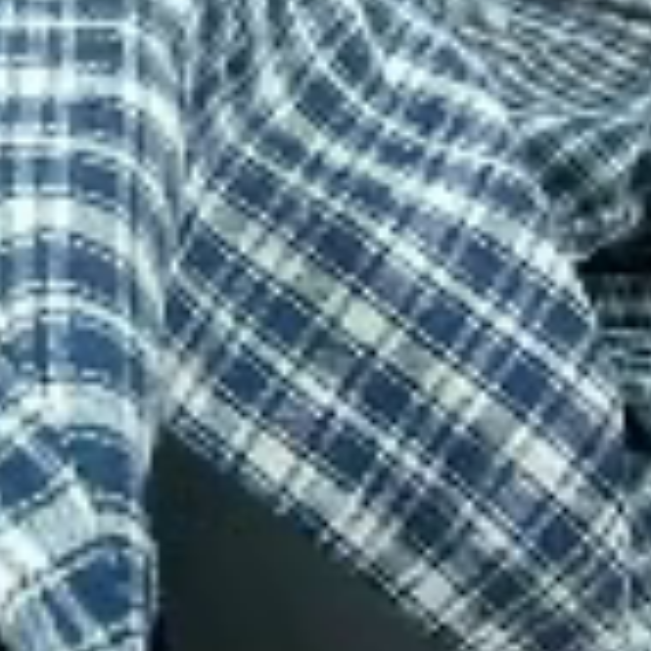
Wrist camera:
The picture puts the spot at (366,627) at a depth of 4.5 inches.
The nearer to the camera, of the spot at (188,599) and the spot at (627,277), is the spot at (188,599).
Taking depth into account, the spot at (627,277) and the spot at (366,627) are 12.6 inches apart.
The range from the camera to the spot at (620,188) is 16.5 inches.
